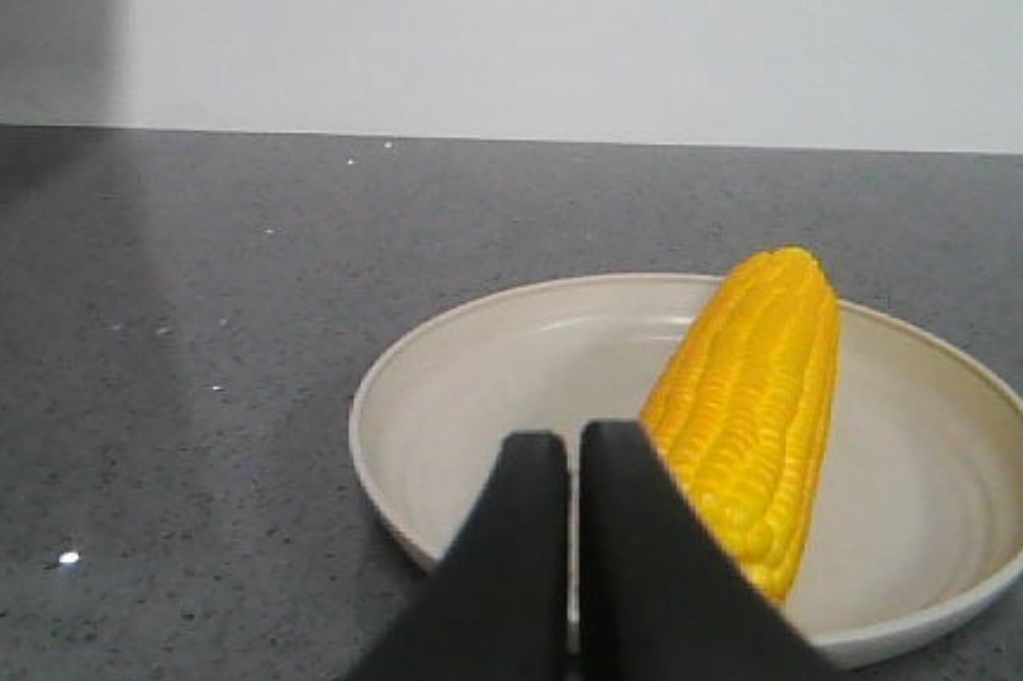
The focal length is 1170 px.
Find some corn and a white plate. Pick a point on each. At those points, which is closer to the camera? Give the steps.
Corn: pixel (739, 406), depth ~ 29.4 cm
White plate: pixel (938, 497), depth ~ 32.9 cm
Depths: 29.4 < 32.9
Answer: corn
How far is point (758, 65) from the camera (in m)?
0.659
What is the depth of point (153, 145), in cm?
61.4
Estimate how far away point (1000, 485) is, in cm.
32.6
